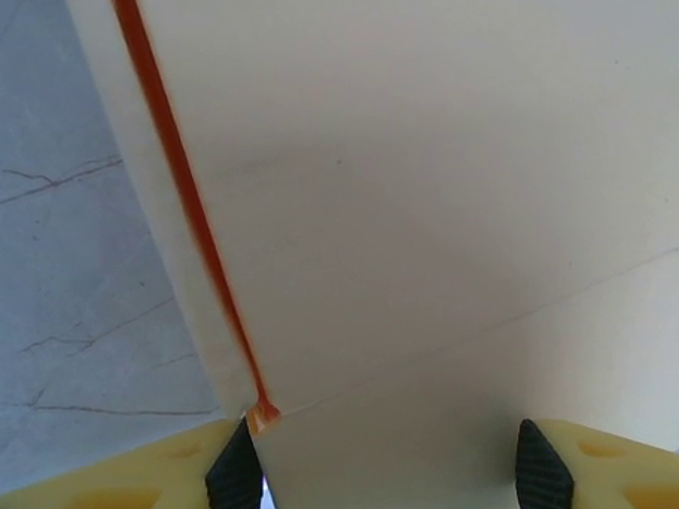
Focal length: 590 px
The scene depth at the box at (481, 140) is 0.083 meters.
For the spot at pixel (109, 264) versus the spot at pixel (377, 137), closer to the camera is the spot at pixel (377, 137).
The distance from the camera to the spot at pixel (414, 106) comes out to 0.079 meters.
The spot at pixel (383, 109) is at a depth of 0.077 meters.
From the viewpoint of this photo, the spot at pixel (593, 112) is 0.086 meters away.
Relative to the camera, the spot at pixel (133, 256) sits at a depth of 0.110 meters.
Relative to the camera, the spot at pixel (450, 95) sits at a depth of 0.080 meters.
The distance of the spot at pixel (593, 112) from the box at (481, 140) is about 0.020 meters.
